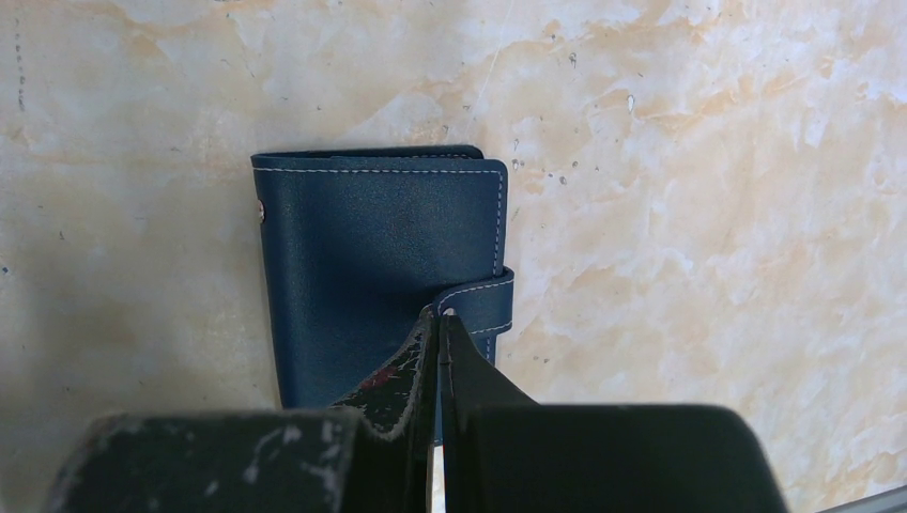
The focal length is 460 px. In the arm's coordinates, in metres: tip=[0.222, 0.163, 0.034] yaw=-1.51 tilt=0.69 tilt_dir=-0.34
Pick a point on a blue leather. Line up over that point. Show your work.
Blue leather: pixel (382, 227)
Spot straight below the gripper: (423, 301)
Error right in the image ≈ -0.017 m
Error up in the image ≈ 0.031 m
Image right, in the arm's axes = (cos(yaw), sin(yaw)) = (cos(-1.51), sin(-1.51)) = (0.061, -0.998)
Image up, in the arm's axes = (-sin(yaw), cos(yaw)) = (0.998, 0.061)
Move = error right × image right + error up × image up = -0.017 × (0.061, -0.998) + 0.031 × (0.998, 0.061) = (0.030, 0.019) m
Target = tip + move = (0.222, 0.163) + (0.030, 0.019) = (0.252, 0.182) m
Distance to move = √(0.030² + 0.019²) = 0.036 m
Lined up to begin with (within 0.02 m)? 0.036 ≥ 0.02, so no
